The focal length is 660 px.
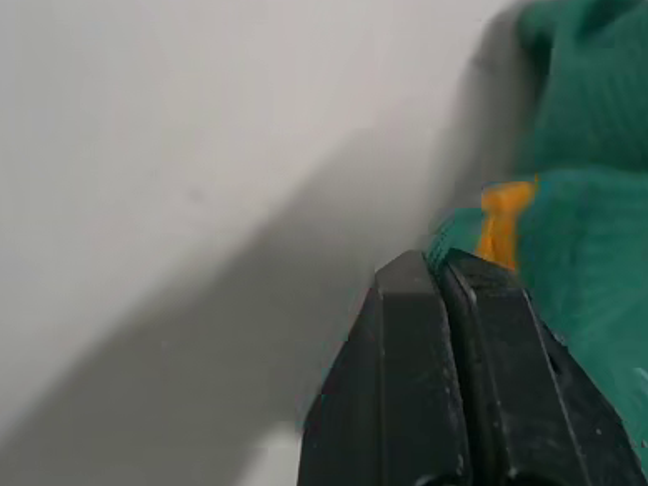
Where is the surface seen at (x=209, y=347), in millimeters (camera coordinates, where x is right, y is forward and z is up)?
(-20, 116, -18)

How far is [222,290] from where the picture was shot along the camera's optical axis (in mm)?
121

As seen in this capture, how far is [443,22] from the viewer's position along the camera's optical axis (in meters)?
0.20

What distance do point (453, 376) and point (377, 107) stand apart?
11.0 centimetres

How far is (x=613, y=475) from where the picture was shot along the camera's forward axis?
0.06m

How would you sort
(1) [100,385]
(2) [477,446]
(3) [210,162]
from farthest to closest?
(3) [210,162] → (1) [100,385] → (2) [477,446]

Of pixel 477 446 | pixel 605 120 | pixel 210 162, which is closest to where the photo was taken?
pixel 477 446

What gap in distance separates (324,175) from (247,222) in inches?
0.95

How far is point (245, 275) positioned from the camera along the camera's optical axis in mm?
125

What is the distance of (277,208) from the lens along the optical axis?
13.4cm

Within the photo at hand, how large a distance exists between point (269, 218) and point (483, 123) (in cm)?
9.0

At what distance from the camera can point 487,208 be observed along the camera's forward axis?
130 mm

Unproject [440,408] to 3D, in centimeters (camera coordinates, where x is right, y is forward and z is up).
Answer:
(1.1, 6.1, -1.5)

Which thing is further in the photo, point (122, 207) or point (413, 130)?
point (413, 130)

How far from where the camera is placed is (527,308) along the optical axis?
72mm

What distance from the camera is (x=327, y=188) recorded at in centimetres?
14.4

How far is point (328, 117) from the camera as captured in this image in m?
0.15

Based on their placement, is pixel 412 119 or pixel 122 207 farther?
pixel 412 119

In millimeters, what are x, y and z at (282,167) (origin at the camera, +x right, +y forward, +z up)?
(-9, 138, 16)
